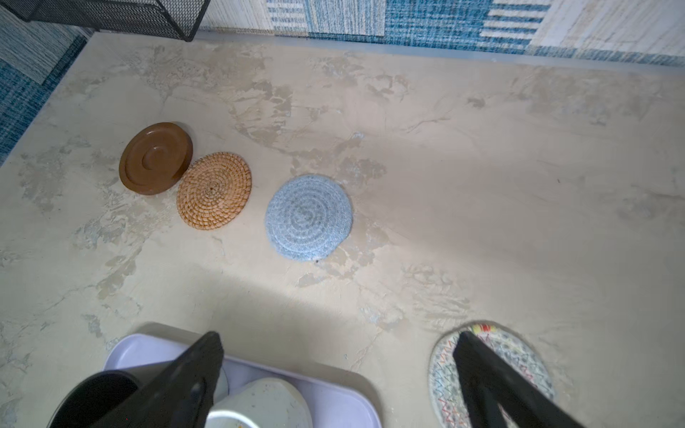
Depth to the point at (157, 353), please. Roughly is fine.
approximately 0.27 metres
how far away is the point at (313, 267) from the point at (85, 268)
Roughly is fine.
approximately 0.31 metres
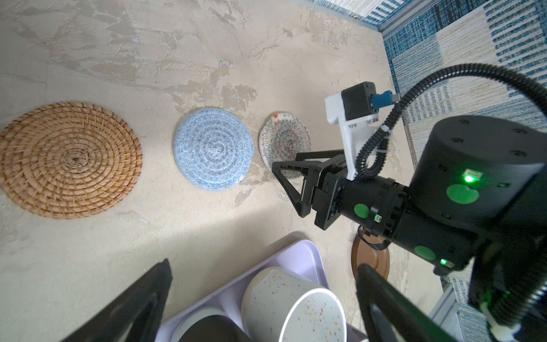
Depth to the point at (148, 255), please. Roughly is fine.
approximately 0.21 metres
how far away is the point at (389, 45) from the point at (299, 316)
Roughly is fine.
approximately 0.73 metres
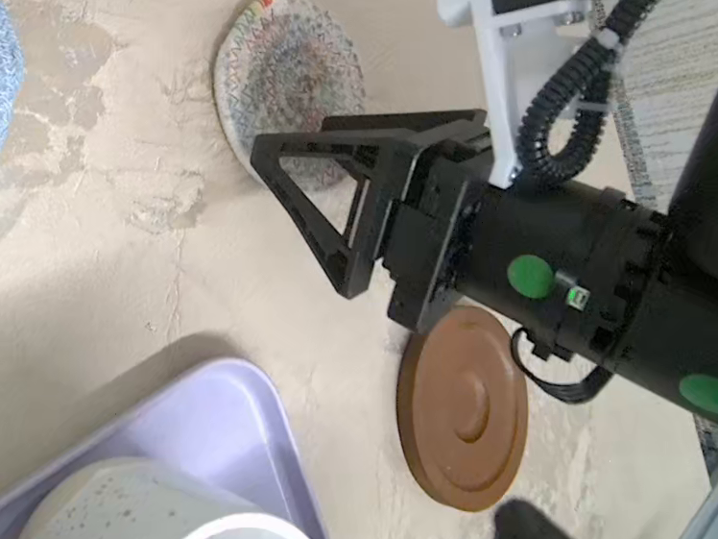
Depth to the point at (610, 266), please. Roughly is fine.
approximately 0.26 metres
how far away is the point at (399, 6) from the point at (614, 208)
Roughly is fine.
approximately 0.21 metres
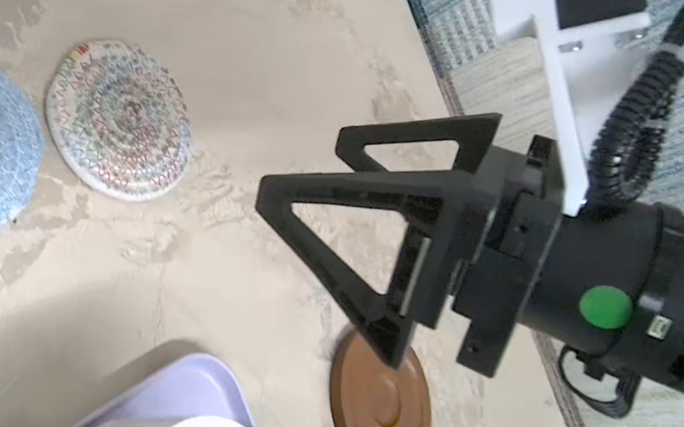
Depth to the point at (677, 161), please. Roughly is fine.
approximately 0.65 metres
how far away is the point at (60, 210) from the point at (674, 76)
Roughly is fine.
approximately 0.29 metres
